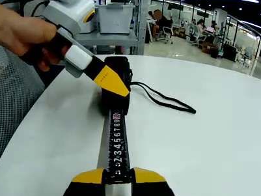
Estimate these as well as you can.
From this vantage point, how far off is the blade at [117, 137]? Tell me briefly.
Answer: 0.149 m or so.
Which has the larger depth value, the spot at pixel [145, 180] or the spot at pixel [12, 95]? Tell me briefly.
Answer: Looks like the spot at pixel [12, 95].
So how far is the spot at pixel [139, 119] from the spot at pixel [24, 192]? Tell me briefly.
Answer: Approximately 0.212 m.
